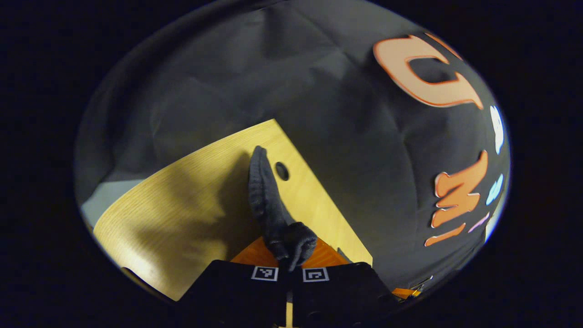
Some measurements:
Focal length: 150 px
| farther from viewpoint the spot at pixel (321, 184) vs the spot at pixel (212, 115) | The spot at pixel (321, 184). |
| the spot at pixel (278, 149) vs the spot at pixel (266, 251) nearer | The spot at pixel (266, 251). |
| depth of the spot at pixel (383, 258) | 73.9 centimetres. |
| depth at the spot at pixel (175, 129) | 43.8 centimetres. |
